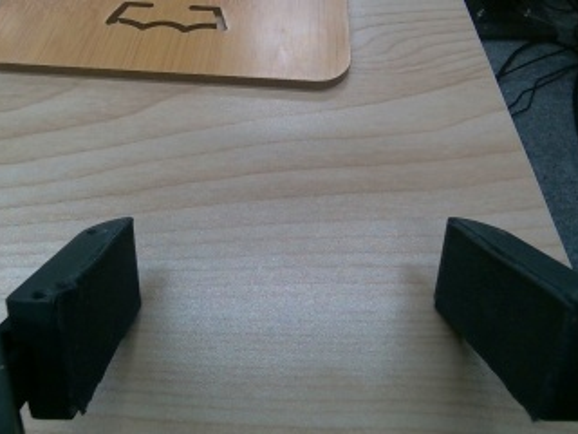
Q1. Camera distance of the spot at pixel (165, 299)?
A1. around 101 mm

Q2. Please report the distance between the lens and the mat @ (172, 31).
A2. around 145 mm

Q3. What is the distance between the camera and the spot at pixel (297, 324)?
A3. around 101 mm

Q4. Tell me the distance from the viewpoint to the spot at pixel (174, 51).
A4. around 141 mm

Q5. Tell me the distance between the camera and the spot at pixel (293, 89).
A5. around 140 mm

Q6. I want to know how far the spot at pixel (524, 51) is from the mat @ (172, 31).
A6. around 1315 mm

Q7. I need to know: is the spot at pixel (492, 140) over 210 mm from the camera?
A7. no

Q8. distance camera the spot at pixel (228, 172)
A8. around 121 mm

